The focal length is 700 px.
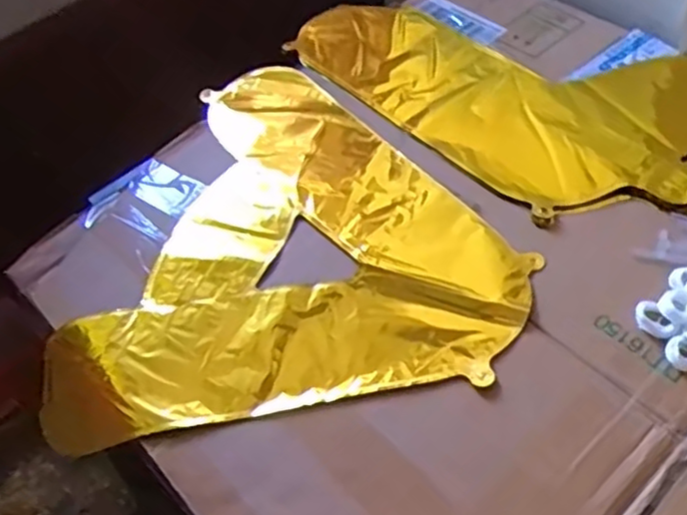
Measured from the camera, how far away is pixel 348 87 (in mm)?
696

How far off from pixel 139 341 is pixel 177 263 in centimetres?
7.2

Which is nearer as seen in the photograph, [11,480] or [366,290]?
[366,290]

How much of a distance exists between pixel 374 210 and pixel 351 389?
0.17m

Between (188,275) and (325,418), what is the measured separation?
168 mm

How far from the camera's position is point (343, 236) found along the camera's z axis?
0.56 meters

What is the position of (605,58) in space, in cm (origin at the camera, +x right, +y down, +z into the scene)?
(24.7, -18.8, 66.5)

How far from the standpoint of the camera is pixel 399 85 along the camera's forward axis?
677mm

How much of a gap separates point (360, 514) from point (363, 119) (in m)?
0.37

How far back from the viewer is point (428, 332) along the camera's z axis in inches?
19.40

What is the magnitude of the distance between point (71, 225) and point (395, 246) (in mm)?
284

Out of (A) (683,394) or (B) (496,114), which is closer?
(A) (683,394)

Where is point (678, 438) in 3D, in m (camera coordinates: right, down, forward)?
(0.206, 0.111, 0.434)

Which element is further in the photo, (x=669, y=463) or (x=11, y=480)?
(x=11, y=480)

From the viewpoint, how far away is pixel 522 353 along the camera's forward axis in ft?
1.57

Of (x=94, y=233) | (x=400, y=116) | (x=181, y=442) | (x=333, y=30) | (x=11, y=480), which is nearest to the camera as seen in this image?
(x=181, y=442)

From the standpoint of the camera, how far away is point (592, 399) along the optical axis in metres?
0.45

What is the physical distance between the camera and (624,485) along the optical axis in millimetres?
422

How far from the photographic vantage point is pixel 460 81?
66.8cm

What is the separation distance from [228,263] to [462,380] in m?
0.21

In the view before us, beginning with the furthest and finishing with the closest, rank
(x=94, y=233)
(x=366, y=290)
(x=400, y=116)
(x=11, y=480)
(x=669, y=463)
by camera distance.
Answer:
(x=11, y=480)
(x=400, y=116)
(x=94, y=233)
(x=366, y=290)
(x=669, y=463)

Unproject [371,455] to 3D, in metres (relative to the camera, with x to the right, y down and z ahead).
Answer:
(0.018, 0.127, 0.449)

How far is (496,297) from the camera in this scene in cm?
50.3
